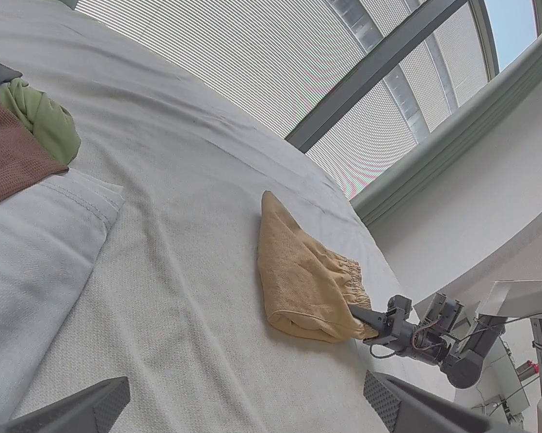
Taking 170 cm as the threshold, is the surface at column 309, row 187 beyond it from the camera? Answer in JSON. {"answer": false}
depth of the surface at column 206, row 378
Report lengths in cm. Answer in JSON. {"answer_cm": 19.3}
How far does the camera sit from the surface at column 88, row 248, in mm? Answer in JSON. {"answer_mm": 180}
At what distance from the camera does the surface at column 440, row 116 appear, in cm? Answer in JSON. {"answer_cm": 169.5}
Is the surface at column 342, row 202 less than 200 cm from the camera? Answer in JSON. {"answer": true}
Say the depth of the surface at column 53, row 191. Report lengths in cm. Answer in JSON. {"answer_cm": 16.9}
